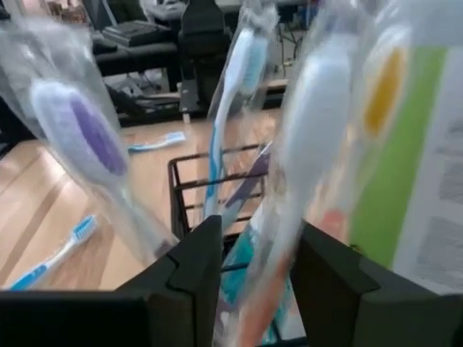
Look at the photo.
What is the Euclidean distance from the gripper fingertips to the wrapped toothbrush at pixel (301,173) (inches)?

Something like 1.6 in.

